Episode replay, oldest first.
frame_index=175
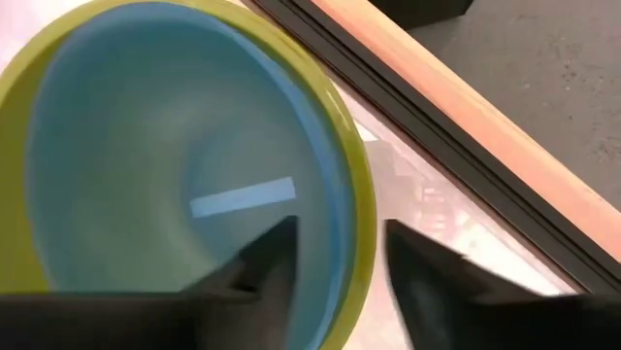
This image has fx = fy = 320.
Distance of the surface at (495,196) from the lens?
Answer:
197 millimeters
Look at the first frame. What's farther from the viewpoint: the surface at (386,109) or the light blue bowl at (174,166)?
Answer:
The surface at (386,109)
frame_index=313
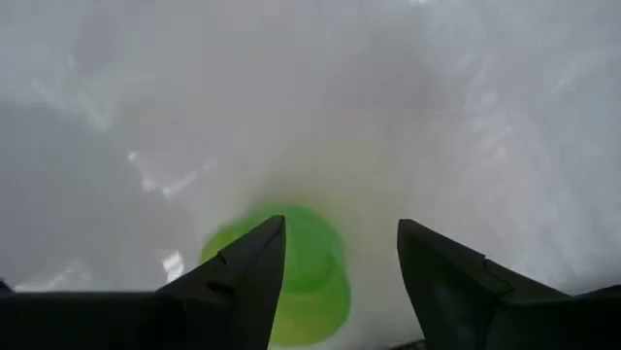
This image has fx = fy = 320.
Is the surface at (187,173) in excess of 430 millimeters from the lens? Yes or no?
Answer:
No
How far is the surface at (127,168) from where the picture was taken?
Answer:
284 millimeters
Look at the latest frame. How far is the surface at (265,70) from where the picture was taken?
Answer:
227 millimeters
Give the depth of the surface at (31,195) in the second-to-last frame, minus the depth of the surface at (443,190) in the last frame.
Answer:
-78 millimeters
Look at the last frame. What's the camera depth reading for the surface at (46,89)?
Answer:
272 millimeters
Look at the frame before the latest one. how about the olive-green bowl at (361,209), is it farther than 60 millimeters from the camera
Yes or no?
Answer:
Yes
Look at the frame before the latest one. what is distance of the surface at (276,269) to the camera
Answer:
71 millimeters
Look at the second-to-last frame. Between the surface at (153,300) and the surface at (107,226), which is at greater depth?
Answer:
The surface at (107,226)
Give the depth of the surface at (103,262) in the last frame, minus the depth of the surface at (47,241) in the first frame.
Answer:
186 millimeters
